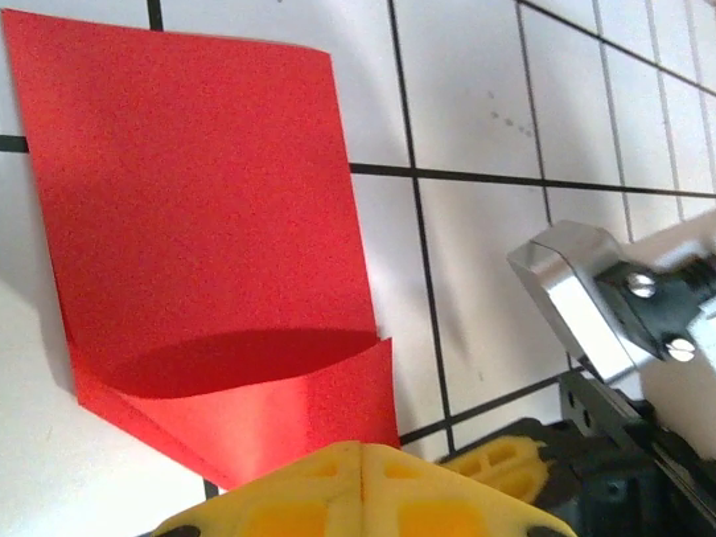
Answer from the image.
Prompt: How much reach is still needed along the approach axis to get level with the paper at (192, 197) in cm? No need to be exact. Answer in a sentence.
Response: To be level with the paper at (192, 197), the gripper must still advance 7 cm.

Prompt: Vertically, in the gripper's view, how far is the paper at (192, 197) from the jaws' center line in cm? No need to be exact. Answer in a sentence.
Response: On the wrist cam picture, the paper at (192, 197) is away from where the fingers aim, vertically, by 3 cm up.

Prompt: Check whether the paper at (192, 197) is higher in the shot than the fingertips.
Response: Yes.

